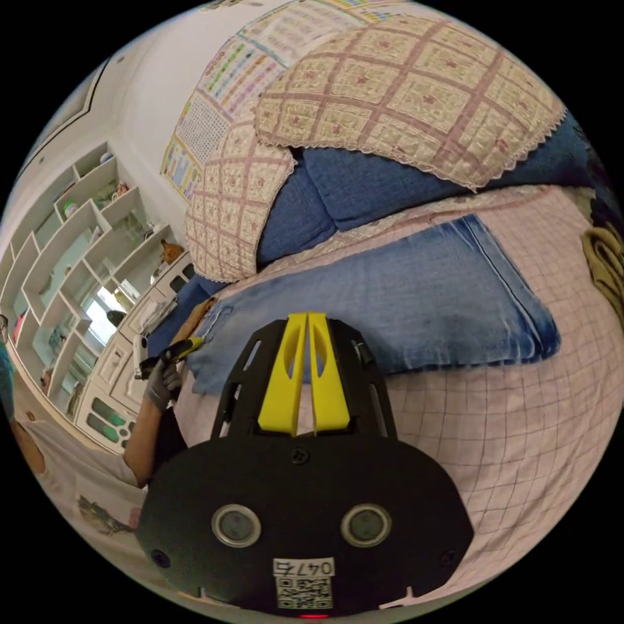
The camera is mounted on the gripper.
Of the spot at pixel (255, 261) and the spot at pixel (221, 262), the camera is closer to the spot at pixel (255, 261).
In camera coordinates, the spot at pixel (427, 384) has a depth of 118 mm.
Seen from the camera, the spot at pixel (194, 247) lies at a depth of 852 mm.
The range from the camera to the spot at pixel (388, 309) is 189 mm.
